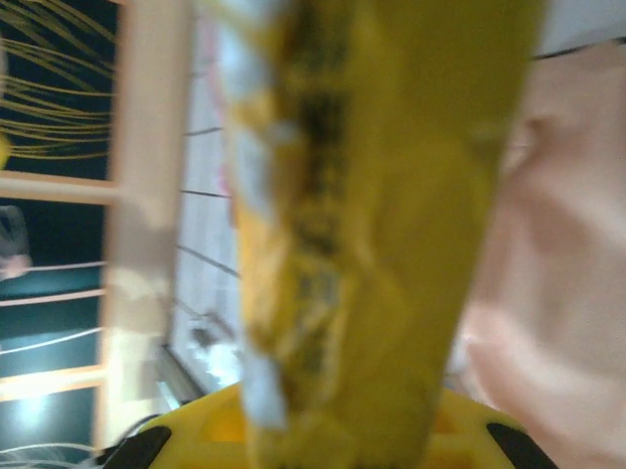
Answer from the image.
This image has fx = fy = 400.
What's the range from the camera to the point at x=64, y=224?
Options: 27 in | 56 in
27 in
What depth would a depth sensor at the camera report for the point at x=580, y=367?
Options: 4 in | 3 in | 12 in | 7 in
7 in
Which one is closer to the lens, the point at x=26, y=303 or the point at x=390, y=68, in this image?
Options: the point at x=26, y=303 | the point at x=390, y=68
the point at x=390, y=68
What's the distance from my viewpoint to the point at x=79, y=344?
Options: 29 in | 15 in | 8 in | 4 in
29 in
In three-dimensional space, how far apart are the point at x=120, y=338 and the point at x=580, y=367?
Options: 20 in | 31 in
31 in
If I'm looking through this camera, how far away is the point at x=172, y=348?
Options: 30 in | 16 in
30 in
